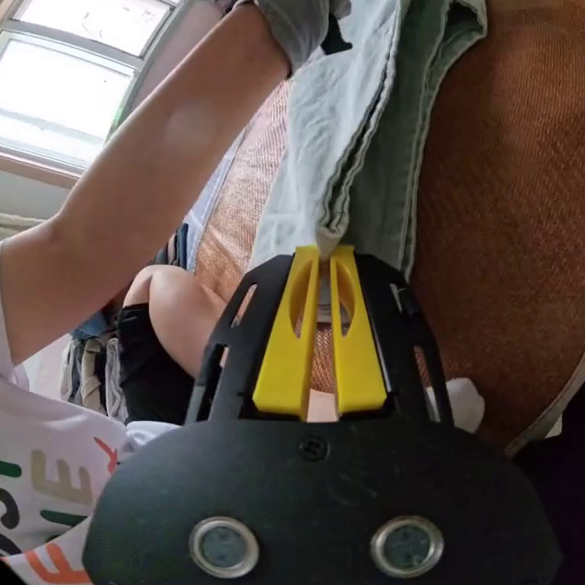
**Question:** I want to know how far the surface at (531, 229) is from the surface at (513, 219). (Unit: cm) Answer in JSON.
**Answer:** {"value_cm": 1.3}

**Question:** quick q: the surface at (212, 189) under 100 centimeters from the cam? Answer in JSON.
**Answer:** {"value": true}

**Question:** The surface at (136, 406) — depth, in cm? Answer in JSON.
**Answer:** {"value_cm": 32.7}

